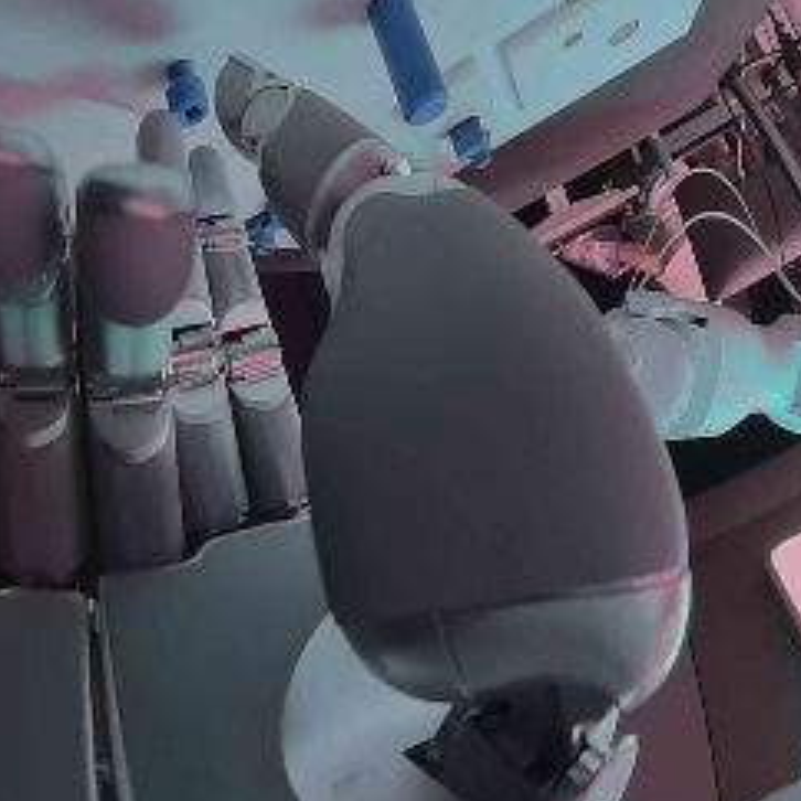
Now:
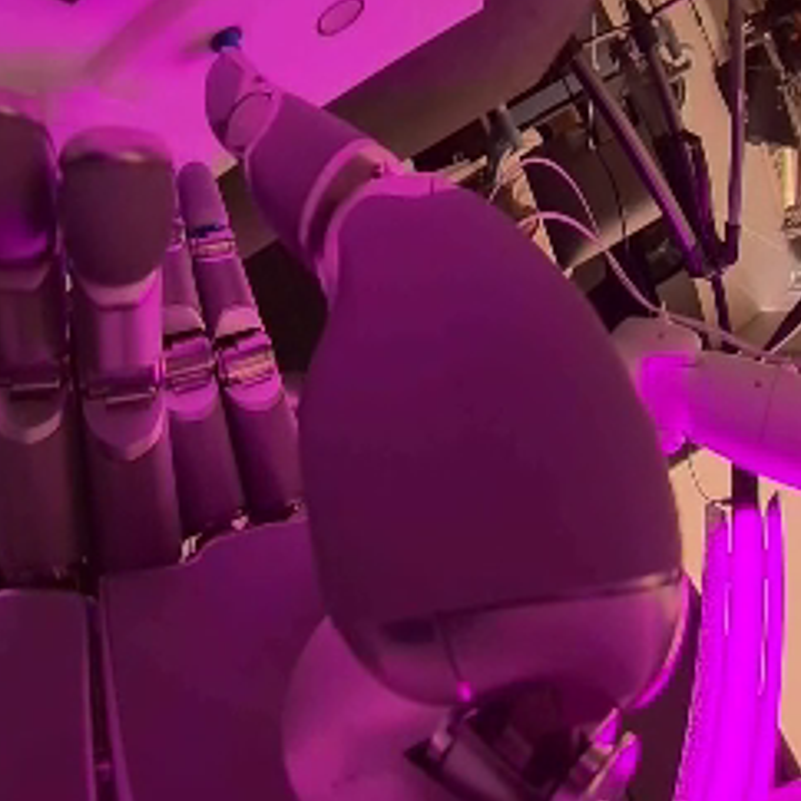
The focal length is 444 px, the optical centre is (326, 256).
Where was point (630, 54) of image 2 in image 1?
[781, 80]
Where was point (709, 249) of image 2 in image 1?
out of view
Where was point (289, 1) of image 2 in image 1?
[603, 23]
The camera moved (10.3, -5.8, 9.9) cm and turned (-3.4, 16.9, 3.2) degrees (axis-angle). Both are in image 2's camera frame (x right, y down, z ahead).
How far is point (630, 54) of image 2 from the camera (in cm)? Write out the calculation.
Same point in image 1: (781, 80)
Lens distortion: too large to triangulate
Depth by eye ≈ 66.2 cm
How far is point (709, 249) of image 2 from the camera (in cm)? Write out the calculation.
Same point in image 1: out of view, so can't triangulate
Depth by eye ≈ 53.8 cm
